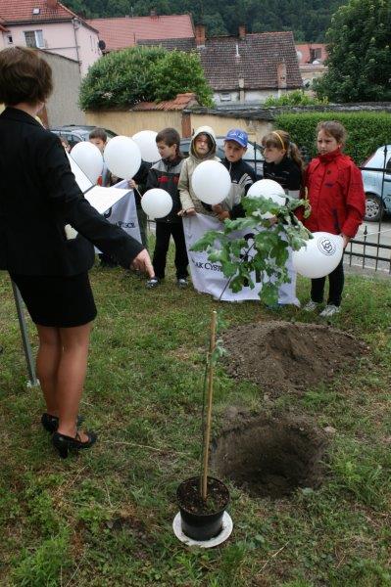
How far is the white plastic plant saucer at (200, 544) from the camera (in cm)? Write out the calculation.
Edge pixels: (172, 529), (233, 529)
Physical span ≈ 28.2 cm
Span in pixels = 233 - 172 = 61 px
Focal length ≈ 520 px
Depth = focal length * physical span / span in pixels = 520 * 28.2 / 61 = 240.4 cm
